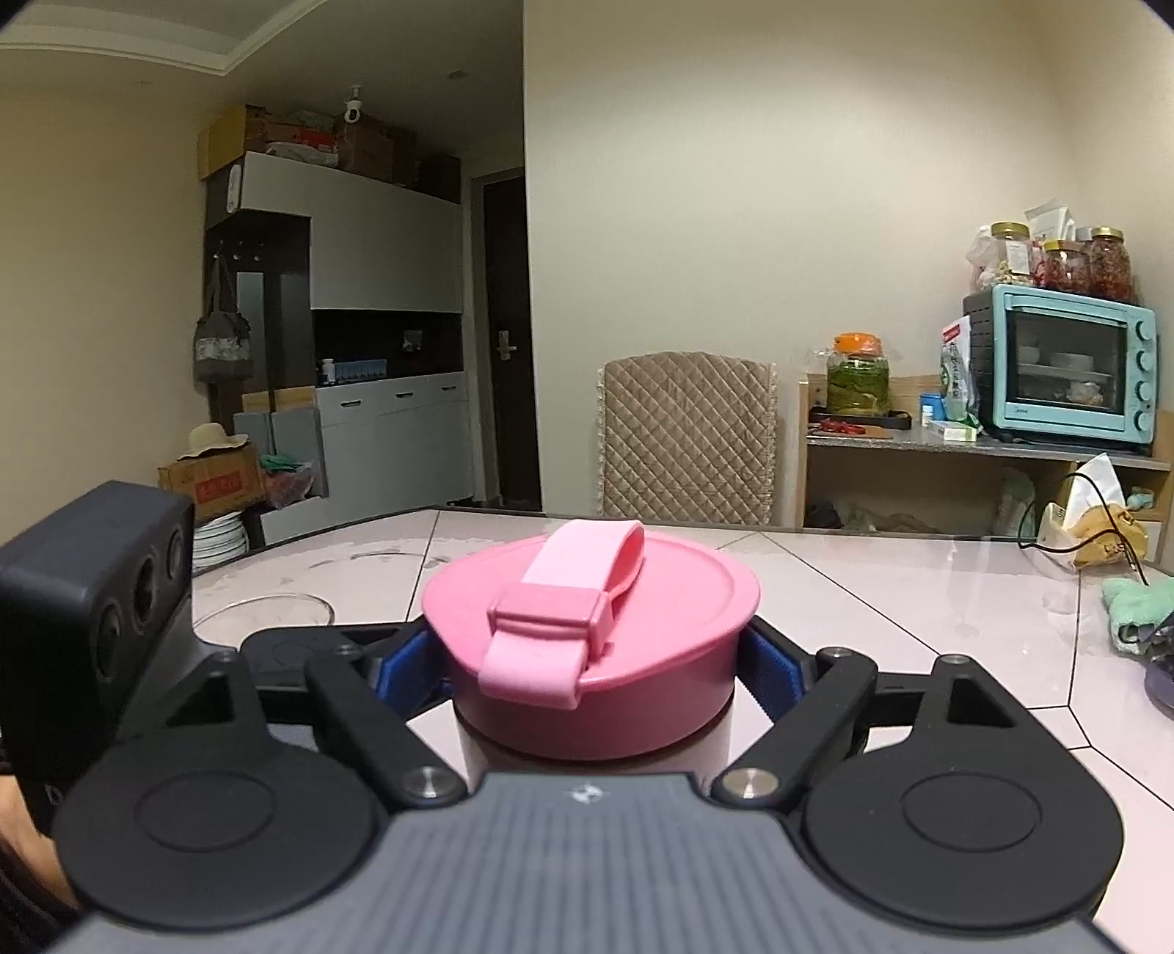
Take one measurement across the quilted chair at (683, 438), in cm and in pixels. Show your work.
Physical span ≈ 42.0 cm
Endpoints: (598, 436), (775, 441)
Apparent span = √((775 − 598)² + (441 − 436)²) = 177 px
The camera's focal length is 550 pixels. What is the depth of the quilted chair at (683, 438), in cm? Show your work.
Distance = focal length × physical span ÷ apparent span = 550 × 42.0 ÷ 177 = 130.5 cm
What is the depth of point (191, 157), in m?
1.567
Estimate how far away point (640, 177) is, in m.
1.286
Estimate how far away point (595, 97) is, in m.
1.264
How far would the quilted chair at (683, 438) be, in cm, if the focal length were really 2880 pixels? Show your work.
Distance = focal length × physical span ÷ apparent span = 2880 × 42.0 ÷ 177 = 683.4 cm
